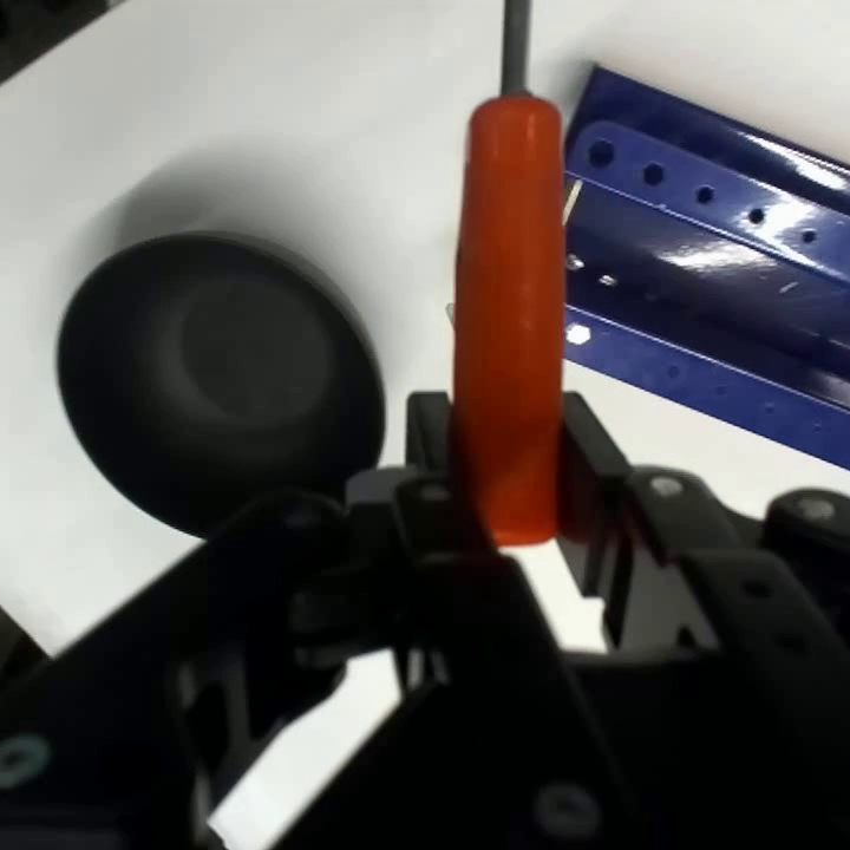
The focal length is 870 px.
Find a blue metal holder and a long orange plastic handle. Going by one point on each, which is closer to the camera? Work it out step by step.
Blue metal holder: pixel (692, 240), depth ≈ 41.5 cm
Long orange plastic handle: pixel (508, 299), depth ≈ 15.1 cm
Comparison: 15.1 < 41.5
Closer to the camera: long orange plastic handle
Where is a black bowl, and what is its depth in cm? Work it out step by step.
Position in the image: (220, 376)
Edge pixels: (70, 420), (360, 333)
Size in the image = √((360 − 70)² + (420 − 333)²) = 303 px
True size ≈ 17.0 cm
Depth = focal length × true size ÷ size in the image = 870 × 17.0 ÷ 303 = 48.8 cm
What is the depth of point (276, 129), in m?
0.477
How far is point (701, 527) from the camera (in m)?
0.118
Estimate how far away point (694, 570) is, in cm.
10.3
